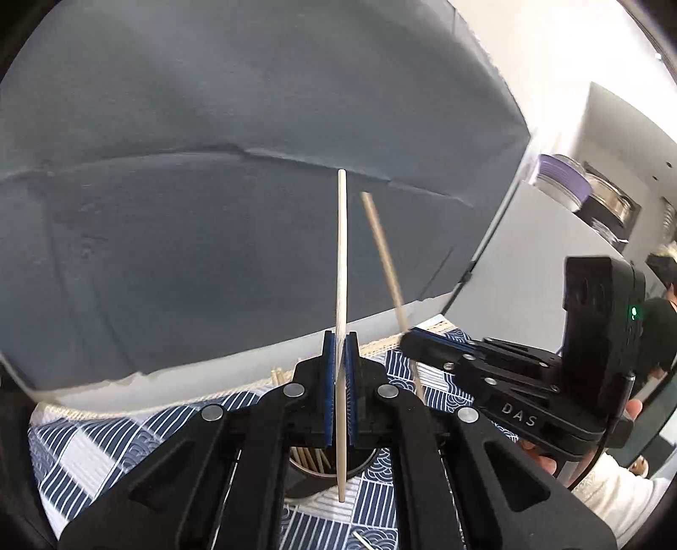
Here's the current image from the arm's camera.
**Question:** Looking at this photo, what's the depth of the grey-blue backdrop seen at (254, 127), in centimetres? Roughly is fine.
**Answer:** Approximately 19 cm.

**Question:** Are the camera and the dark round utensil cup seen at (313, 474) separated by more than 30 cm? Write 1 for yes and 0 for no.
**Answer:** 0

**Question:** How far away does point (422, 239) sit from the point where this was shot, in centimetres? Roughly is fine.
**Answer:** Roughly 50 cm from the viewpoint.

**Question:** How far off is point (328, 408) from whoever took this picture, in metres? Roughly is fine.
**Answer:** Estimated at 0.07 m.

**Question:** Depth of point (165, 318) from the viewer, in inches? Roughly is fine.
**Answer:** About 10 in from the camera.

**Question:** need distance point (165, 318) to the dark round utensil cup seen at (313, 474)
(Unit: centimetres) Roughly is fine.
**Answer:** Looks like 24 cm.

